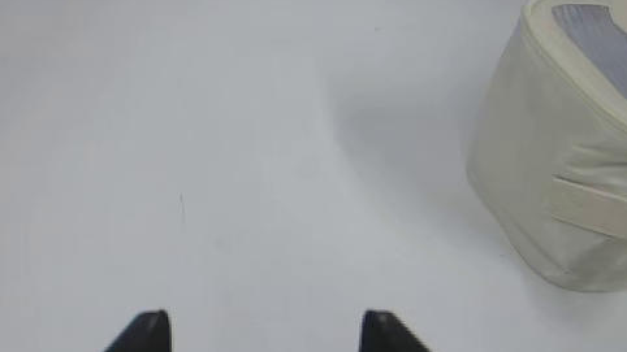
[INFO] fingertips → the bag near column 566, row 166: 0.313 meters
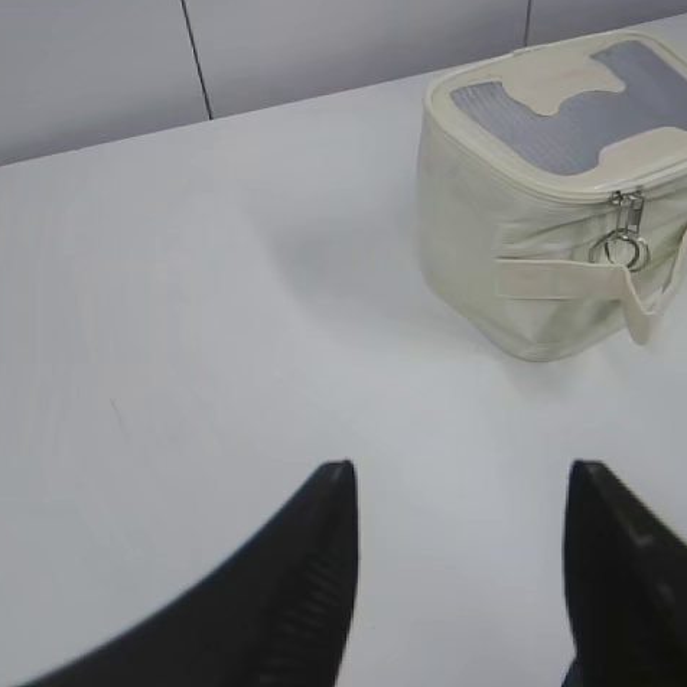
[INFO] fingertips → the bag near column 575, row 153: 0.318 meters
